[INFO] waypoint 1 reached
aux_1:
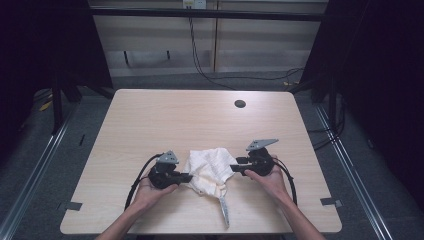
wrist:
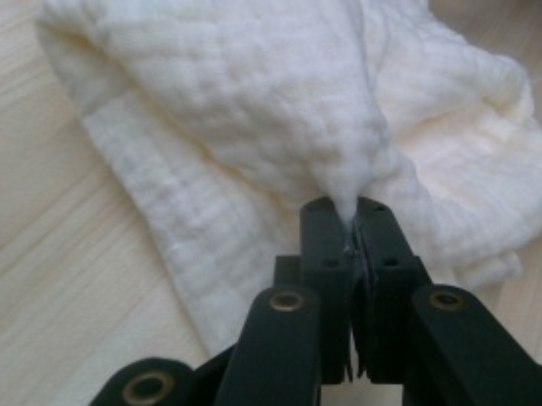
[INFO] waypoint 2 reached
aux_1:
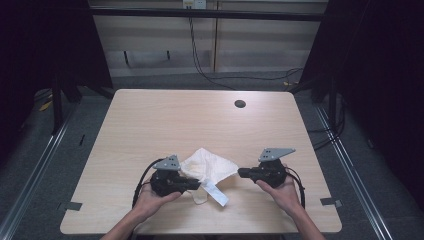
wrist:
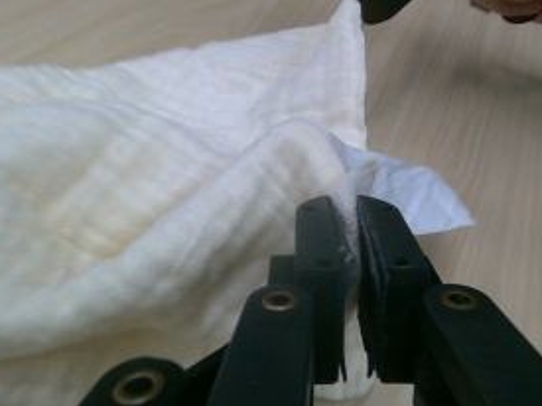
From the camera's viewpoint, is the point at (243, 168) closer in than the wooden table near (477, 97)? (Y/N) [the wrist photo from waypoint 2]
Y
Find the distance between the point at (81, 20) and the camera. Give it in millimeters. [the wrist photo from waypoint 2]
248mm
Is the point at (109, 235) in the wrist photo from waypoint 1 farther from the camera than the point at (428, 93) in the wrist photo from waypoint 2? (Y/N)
N
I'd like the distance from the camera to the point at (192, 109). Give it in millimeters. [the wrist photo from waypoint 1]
105mm
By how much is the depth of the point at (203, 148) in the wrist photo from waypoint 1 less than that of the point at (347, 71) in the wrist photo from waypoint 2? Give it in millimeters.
50mm
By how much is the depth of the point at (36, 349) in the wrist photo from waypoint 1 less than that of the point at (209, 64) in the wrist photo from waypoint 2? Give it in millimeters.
115mm
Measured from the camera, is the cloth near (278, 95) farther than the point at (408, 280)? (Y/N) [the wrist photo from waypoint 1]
Y
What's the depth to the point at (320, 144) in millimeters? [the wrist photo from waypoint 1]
99mm
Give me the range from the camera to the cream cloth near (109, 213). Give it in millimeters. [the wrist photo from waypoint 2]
153mm
